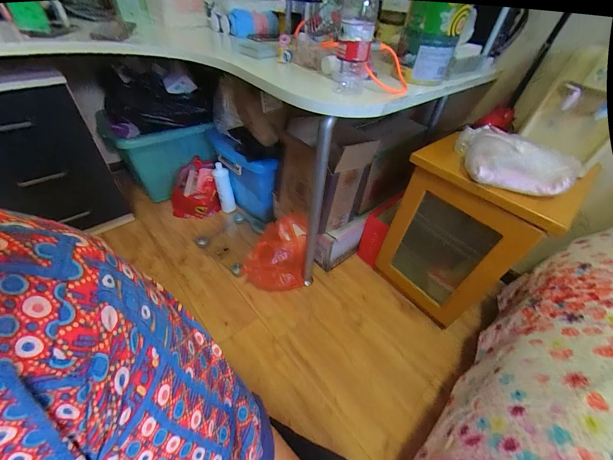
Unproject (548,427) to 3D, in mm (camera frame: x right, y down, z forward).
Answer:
(373, 305, 397)

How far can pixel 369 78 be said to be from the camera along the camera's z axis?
0.563m

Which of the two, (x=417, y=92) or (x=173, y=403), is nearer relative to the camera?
(x=173, y=403)

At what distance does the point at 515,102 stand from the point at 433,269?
0.572m

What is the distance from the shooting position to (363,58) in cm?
46.5

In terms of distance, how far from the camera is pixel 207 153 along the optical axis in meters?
1.221

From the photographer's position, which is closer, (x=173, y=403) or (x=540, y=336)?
(x=173, y=403)

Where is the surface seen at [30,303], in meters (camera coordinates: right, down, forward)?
(-0.132, 0.035, 0.123)

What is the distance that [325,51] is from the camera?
543mm

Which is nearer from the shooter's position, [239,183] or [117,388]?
[117,388]

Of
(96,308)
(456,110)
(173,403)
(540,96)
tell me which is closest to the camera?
(96,308)

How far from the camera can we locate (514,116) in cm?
80.1

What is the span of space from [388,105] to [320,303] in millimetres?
741

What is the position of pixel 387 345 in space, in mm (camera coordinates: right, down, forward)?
(286, 410, 913)

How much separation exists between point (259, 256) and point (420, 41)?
75.0 cm

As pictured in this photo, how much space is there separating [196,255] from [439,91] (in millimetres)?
1074

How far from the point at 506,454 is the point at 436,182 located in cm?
56.9

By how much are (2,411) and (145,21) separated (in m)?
1.476

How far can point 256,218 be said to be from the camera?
52.61 inches

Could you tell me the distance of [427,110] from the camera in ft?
3.056

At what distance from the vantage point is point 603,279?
584 mm

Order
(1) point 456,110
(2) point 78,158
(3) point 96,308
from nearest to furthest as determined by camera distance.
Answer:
1. (3) point 96,308
2. (1) point 456,110
3. (2) point 78,158

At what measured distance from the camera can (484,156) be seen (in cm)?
60.3
